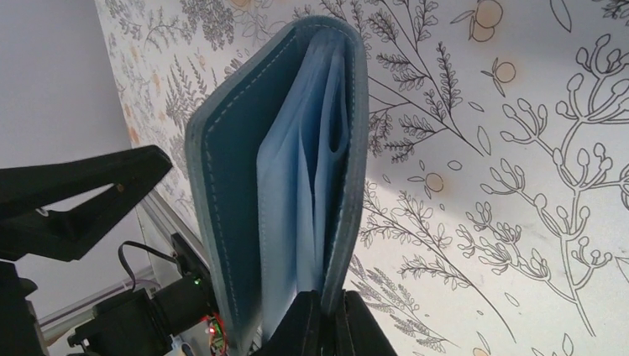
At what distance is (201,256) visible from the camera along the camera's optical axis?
0.488 metres

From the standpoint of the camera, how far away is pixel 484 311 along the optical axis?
16.1 cm

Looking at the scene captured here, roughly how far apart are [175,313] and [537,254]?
41.8 centimetres

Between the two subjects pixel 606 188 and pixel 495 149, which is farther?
pixel 495 149

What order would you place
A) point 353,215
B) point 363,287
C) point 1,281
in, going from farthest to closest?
point 363,287
point 1,281
point 353,215

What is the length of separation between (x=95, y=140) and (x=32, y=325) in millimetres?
524

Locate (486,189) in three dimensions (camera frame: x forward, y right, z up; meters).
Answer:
(0.141, 0.068, -0.005)

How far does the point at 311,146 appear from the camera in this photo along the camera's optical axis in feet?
0.309

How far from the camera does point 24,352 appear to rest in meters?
0.146

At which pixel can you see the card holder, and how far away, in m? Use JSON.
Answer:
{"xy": [238, 170], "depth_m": 0.092}

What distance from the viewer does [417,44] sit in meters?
0.143

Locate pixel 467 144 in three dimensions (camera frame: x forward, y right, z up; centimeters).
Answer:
(14.1, 6.1, 1.3)

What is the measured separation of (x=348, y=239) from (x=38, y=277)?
760 mm

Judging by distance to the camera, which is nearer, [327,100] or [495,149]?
[327,100]

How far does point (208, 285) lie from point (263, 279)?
39.6cm

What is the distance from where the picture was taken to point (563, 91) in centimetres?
11.0

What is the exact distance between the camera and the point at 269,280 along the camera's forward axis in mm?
104

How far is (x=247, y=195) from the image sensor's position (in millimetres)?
97
